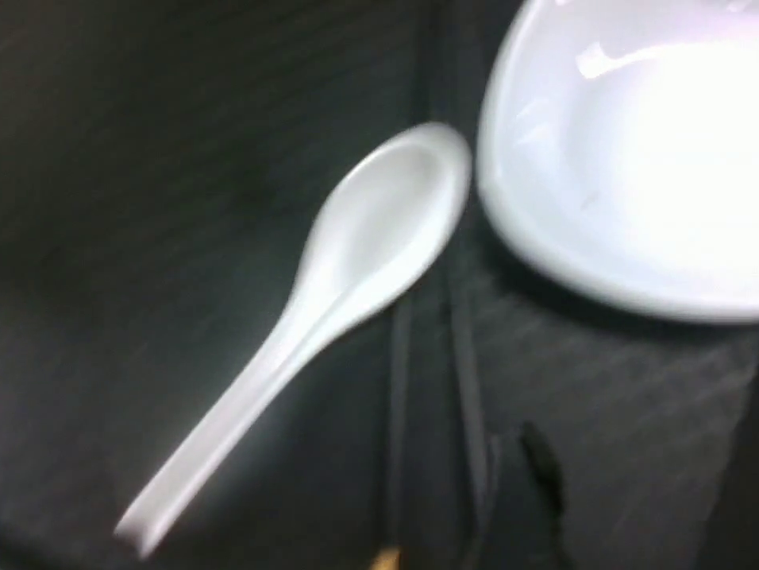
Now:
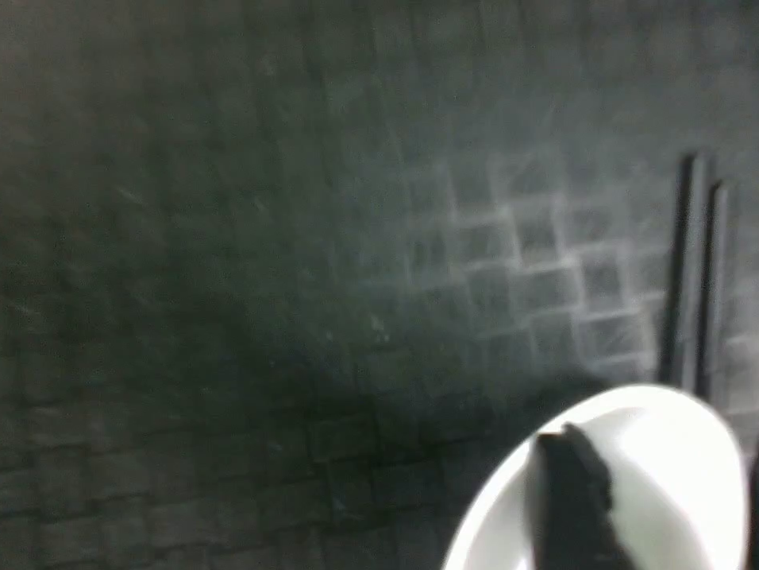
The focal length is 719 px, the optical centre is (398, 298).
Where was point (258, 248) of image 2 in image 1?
[148, 107]
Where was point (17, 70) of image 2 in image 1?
[21, 63]
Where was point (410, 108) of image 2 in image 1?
[210, 25]
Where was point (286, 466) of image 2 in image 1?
[179, 200]
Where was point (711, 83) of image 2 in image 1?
out of view
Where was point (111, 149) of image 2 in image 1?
[71, 84]
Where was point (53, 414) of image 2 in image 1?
[62, 208]
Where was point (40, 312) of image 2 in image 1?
[48, 164]
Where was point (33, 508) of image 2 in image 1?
[58, 253]
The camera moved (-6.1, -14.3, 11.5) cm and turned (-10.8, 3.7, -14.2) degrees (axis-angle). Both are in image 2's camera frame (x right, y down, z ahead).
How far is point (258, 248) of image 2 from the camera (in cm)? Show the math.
Same point in image 1: (148, 107)
Lens distortion: small
With the camera's turn undone = (148, 107) rotated by (10.8, -3.7, 14.2) degrees = (151, -123)
Shift in y = -123 − 248 = -371 px
Pixels from centre = -123 − 298 = -421 px
Depth = (focal length × move down − pixels from centre × move ahead) / shift = (719 × (-14.3) − (-421) × 11.5) / (-371) = (-10281.7 − (-4841.5)) / (-371) = -5440.2 / (-371) = 14.7 cm
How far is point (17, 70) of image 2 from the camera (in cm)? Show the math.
Same point in image 1: (21, 63)
Lens distortion: small
With the camera's turn undone = (21, 63) rotated by (10.8, -3.7, 14.2) degrees = (16, -218)
Shift in y = -218 − 70 = -288 px
Pixels from centre = -218 − 298 = -516 px
Depth = (focal length × move down − pixels from centre × move ahead) / shift = (719 × (-14.3) − (-516) × 11.5) / (-288) = (-10281.7 − (-5934)) / (-288) = -4347.7 / (-288) = 15.1 cm
